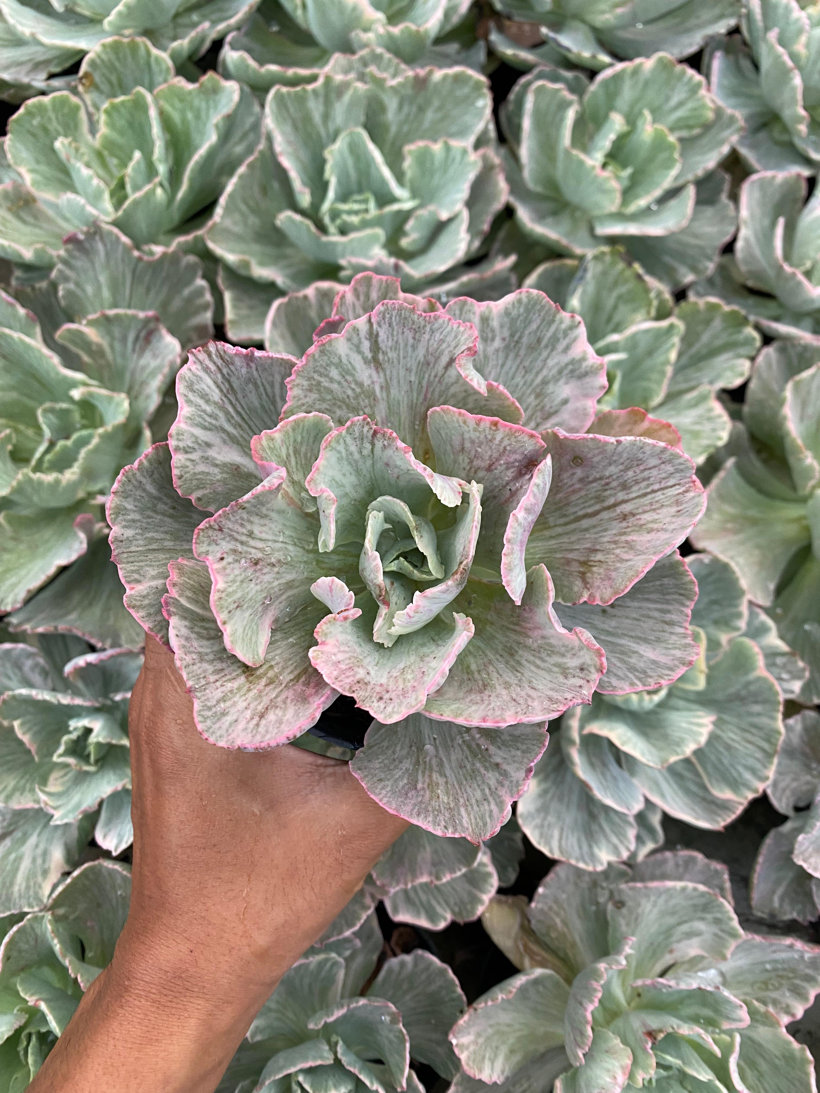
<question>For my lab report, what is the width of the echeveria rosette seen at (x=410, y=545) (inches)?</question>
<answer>~7.1 inches.</answer>
